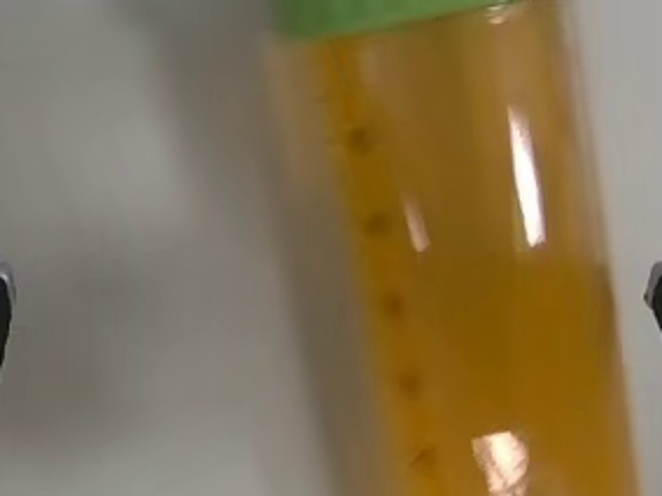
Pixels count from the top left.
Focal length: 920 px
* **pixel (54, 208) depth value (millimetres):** 113
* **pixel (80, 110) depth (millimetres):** 112
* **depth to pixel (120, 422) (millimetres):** 119
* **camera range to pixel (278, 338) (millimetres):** 122
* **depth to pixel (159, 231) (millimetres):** 116
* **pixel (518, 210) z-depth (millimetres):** 98
